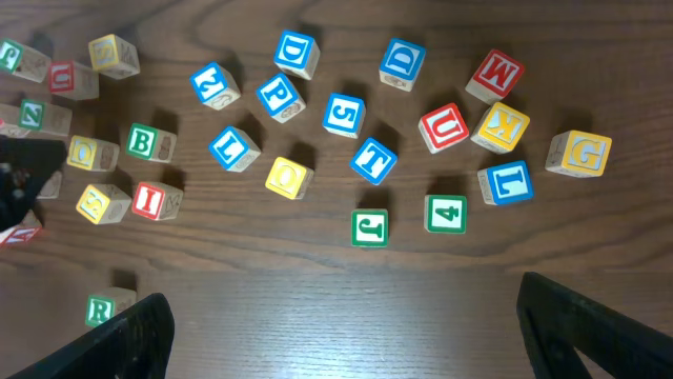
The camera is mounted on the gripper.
Figure out if the end effector must move up or down in its own image frame to point at the wooden cube at (x=113, y=53).
up
The wooden cube at (x=113, y=53) sits on which side of the fingers, left or right?
left
How far is the fingertip position from the yellow cube at (x=290, y=177)? Give it in centimetres. A rough figure will do. Just the number.
21
